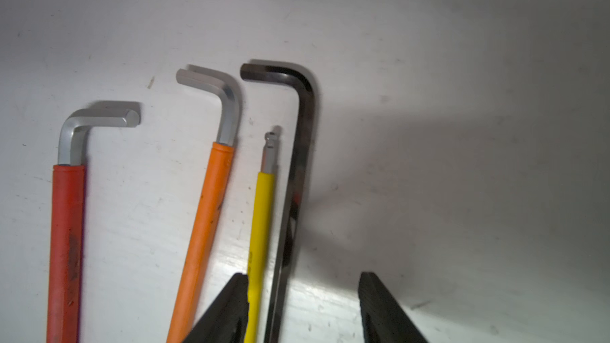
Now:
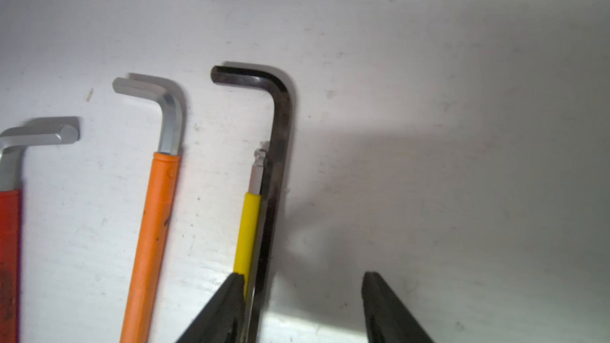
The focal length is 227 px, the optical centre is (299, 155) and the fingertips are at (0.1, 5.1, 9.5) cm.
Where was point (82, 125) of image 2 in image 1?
[143, 111]
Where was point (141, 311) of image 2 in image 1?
[194, 285]
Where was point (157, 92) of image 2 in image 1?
[217, 86]
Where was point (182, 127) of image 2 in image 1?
[238, 120]
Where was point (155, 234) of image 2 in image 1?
[210, 217]
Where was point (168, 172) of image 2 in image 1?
[225, 161]
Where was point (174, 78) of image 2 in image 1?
[231, 72]
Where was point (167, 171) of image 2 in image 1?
[223, 161]
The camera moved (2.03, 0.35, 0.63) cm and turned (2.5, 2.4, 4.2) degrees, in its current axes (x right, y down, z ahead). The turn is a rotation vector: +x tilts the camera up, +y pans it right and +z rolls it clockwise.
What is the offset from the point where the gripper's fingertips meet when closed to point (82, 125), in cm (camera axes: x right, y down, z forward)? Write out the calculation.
Match in image 1: (143, 111)
Lens distortion: small
With the camera's turn undone = (143, 111) rotated by (-2.5, -2.4, -4.2) degrees = (127, 132)
Shift in x = 127 - 82 = 45 px
Pixels from centre = 127 - 299 = -172 px
Depth = (focal length * move right - pixels from centre * move ahead) / shift = (227 * 2.03 - (-172) * 0.63) / 45 = (460.81 - (-108.36)) / 45 = 569.17 / 45 = 12.6 cm
Right of the camera ≈ -12.1 cm
Down from the camera ≈ -1.5 cm
Offset = (right, down, depth) - fingertips = (-12.1, -1.5, 12.6) - (0.1, 5.1, 9.5) = (-12.2, -6.6, 3.1) cm
Between the fingers? no
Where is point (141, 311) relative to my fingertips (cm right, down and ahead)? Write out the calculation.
Match in image 1: (194, 285)
Lens distortion: small
With the camera's turn undone = (194, 285) rotated by (-2.5, -2.4, -4.2) degrees = (190, 309)
Shift in x = 190 - 141 = 49 px
Pixels from centre = 190 - 299 = -109 px
Depth = (focal length * move right - pixels from centre * move ahead) / shift = (227 * 2.03 - (-109) * 0.63) / 49 = (460.81 - (-68.67)) / 49 = 529.48 / 49 = 10.8 cm
Right of the camera ≈ -7.5 cm
Down from the camera ≈ 7.0 cm
Offset = (right, down, depth) - fingertips = (-7.5, 7.0, 10.8) - (0.1, 5.1, 9.5) = (-7.6, 1.9, 1.3) cm
Between the fingers? no
